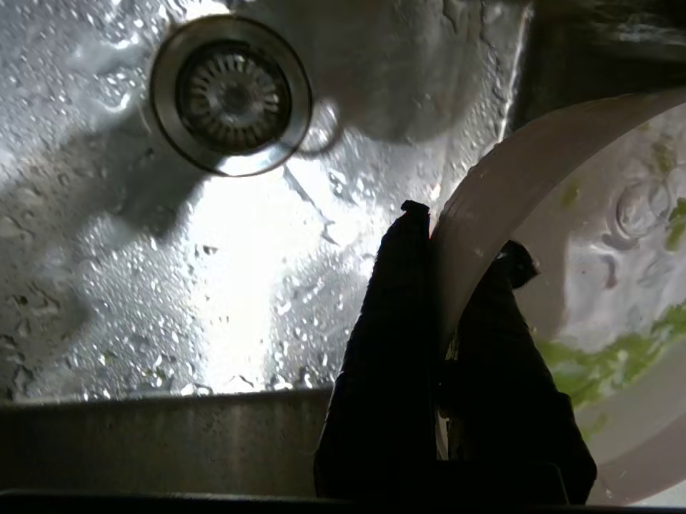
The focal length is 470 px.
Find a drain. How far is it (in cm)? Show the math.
Location: (231, 102)
Opposite edges: (151, 75), (309, 115)
Apparent size = sqrt((309 - 151)**2 + (115 - 75)**2) = 163 px
Actual size ~ 12.1 cm
Depth = focal length * actual size / apparent size = 470 * 12.1 / 163 = 34.9 cm
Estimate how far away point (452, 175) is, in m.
0.433
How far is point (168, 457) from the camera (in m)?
0.412
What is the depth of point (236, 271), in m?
0.419
